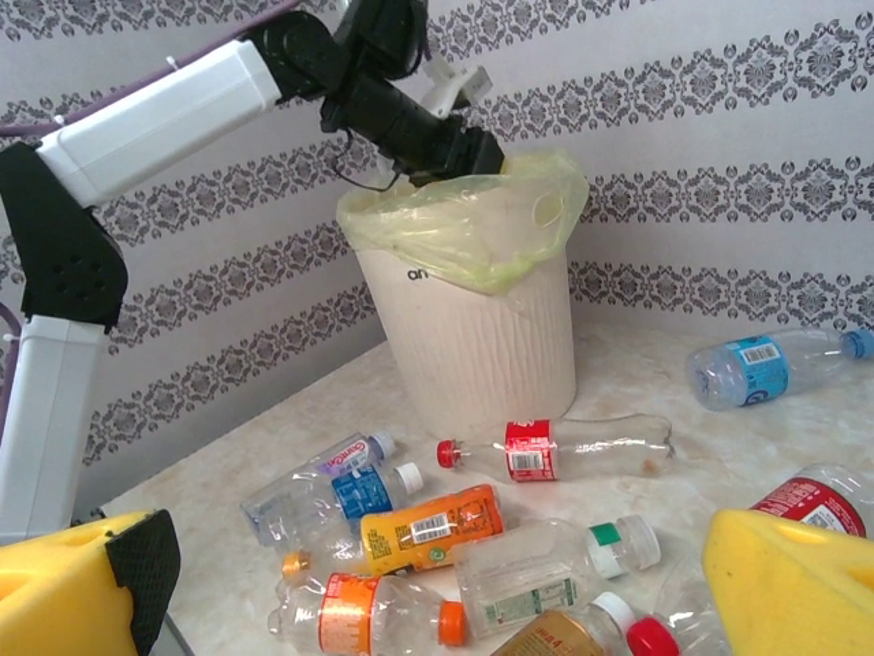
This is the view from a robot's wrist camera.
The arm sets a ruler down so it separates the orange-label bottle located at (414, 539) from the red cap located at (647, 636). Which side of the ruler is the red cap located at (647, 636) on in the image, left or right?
Right

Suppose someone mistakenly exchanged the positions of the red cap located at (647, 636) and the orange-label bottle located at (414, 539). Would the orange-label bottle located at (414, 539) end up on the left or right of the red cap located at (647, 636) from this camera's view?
Right

